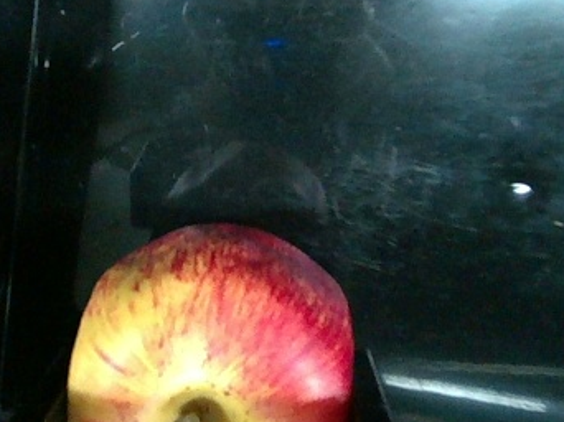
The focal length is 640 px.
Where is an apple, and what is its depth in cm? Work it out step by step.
Pixel: (210, 363)
Endpoints: (68, 386), (350, 386)
Size in pixels = 350 − 68 = 282 px
Physical size ≈ 5.8 cm
Distance = focal length × physical size ÷ size in pixels = 640 × 5.8 ÷ 282 = 13.2 cm
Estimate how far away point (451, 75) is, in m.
0.18
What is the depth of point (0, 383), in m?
0.21
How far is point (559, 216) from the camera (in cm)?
18.7
